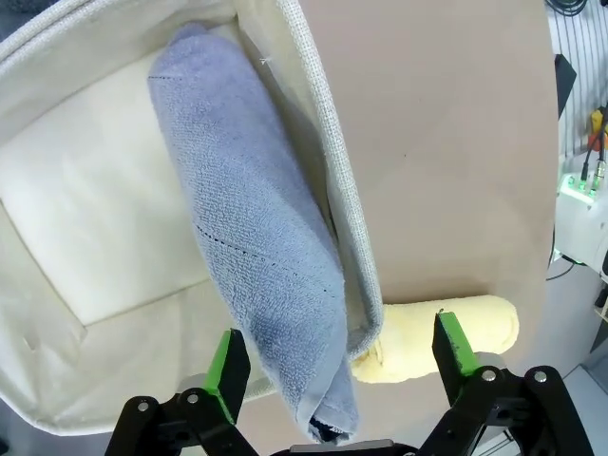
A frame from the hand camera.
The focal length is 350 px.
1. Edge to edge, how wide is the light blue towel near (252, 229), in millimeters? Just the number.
65
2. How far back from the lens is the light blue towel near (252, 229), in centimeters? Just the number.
16.3
